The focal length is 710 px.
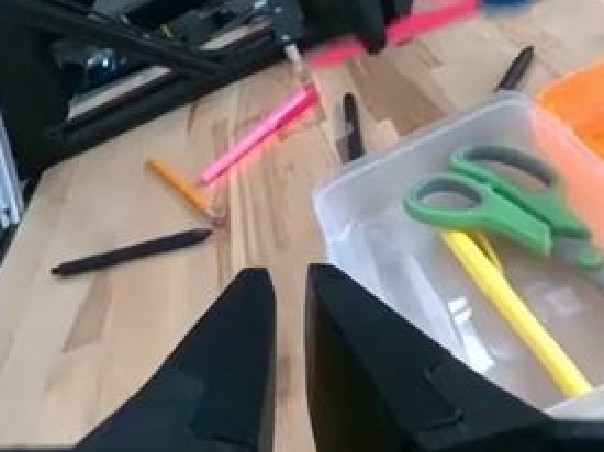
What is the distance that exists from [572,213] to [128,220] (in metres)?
0.352

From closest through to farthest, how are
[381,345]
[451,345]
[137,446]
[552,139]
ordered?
[137,446], [381,345], [451,345], [552,139]

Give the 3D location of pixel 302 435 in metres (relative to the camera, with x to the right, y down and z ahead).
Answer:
(-0.001, 0.095, 0.333)

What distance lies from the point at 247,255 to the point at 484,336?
18.0cm

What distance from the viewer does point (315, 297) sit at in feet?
0.315

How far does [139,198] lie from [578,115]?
0.354 meters

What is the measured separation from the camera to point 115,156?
2.348 ft

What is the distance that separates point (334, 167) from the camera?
0.515 m

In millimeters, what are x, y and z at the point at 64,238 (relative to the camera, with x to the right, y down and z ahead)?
(-208, 11, 606)

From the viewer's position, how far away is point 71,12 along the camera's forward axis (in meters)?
0.719

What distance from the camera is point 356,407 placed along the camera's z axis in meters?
0.076

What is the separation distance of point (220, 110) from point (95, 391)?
35.1 cm

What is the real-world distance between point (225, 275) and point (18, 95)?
1.391 ft

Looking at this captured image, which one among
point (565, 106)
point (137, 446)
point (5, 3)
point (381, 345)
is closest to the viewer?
point (137, 446)

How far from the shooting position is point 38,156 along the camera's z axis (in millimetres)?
779

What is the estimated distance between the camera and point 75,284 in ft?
1.741

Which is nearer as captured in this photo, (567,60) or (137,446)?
(137,446)

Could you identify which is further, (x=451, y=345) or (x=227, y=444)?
(x=451, y=345)

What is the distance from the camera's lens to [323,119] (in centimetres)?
58.6

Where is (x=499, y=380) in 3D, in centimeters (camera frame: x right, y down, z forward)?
(8.1, 6.4, 31.3)

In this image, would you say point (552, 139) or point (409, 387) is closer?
point (409, 387)

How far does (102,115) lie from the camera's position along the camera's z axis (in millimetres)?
802

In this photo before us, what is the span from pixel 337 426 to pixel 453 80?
49.7 cm
